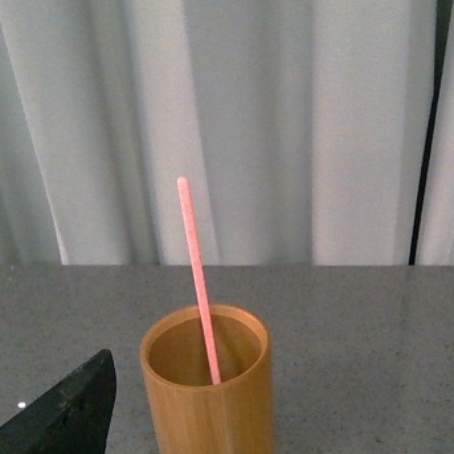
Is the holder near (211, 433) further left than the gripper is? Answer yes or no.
Yes
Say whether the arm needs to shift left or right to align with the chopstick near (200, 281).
Left
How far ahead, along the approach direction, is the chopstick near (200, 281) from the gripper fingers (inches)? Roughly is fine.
9 inches
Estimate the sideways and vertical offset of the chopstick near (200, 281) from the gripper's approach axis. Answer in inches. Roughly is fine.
Left 2 inches, down 5 inches
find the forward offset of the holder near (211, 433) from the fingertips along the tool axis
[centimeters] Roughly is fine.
14 centimeters
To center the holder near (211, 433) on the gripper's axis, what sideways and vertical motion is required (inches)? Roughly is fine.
Left 2 inches, down 7 inches
